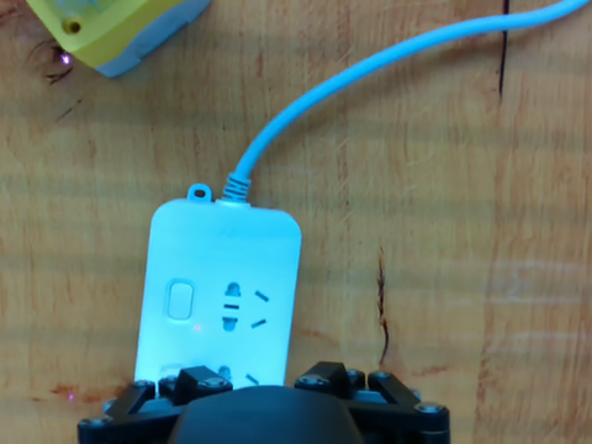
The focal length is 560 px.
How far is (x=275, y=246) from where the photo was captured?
27.2 centimetres

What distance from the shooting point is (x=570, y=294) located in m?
0.316

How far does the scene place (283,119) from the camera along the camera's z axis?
0.277m

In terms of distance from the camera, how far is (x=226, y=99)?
29.2 centimetres

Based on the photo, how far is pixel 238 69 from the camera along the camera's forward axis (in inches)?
11.47

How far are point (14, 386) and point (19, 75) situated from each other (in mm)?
165

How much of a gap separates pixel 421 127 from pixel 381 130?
2.1cm

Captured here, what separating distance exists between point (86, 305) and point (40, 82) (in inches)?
4.69

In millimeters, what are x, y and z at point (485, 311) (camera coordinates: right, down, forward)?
(104, 49, 313)

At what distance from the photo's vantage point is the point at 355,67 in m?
0.279

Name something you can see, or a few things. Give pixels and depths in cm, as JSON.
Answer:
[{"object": "power strip", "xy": [220, 290], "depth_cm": 27.1}]

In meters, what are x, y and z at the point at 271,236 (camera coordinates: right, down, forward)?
(-0.012, 0.007, 0.272)

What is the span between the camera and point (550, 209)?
1.020 feet

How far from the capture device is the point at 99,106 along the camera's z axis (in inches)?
11.29

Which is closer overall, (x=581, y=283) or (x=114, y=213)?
(x=114, y=213)

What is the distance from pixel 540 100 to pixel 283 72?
0.138 m

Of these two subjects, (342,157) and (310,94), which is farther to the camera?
(342,157)
